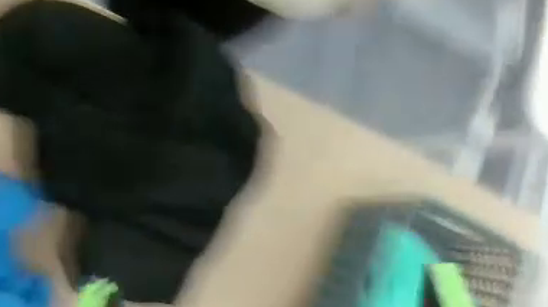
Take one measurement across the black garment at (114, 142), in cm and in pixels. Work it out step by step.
True size ~ 19.8 cm
Opposite edges: (42, 179), (237, 80)
Size in pixels = sqrt((237 - 42)**2 + (179 - 80)**2) = 219 px
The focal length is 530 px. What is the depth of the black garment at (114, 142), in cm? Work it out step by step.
Distance from the camera = focal length * true size / size in pixels = 530 * 19.8 / 219 = 47.9 cm
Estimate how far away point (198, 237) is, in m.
0.491
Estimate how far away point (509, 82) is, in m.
1.990
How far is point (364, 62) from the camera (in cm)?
170.4
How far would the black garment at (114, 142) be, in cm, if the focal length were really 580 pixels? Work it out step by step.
Distance from the camera = focal length * true size / size in pixels = 580 * 19.8 / 219 = 52.4 cm
